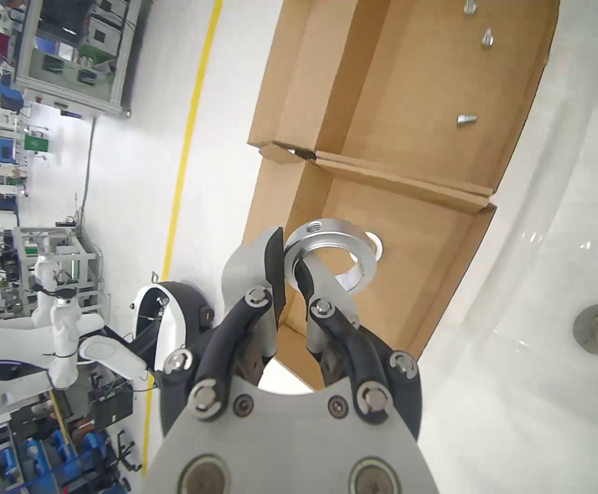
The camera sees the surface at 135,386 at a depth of two hundred seventy-three centimetres.
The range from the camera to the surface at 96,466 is two hundred seventy-two centimetres.
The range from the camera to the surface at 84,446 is three hundred forty-one centimetres.
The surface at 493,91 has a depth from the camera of twenty-four centimetres.
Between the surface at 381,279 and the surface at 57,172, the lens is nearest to the surface at 381,279.
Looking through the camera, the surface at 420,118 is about twenty-nine centimetres away.
